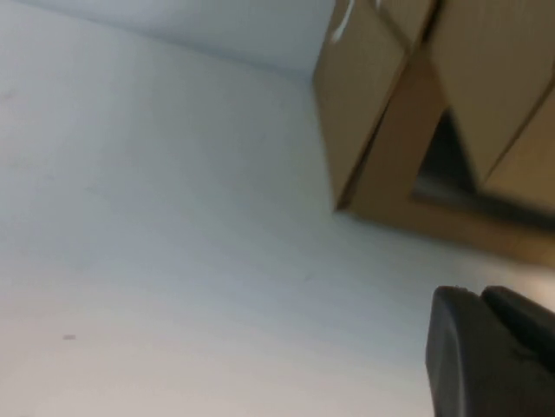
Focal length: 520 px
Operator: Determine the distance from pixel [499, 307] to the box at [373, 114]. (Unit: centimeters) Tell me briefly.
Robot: Approximately 33.3 centimeters.
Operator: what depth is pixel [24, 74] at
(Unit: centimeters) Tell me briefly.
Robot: About 50.6 centimeters.
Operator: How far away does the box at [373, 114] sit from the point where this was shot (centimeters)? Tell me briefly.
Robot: The camera is 42.0 centimeters from the box at [373, 114].
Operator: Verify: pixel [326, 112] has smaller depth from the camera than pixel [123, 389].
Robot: No
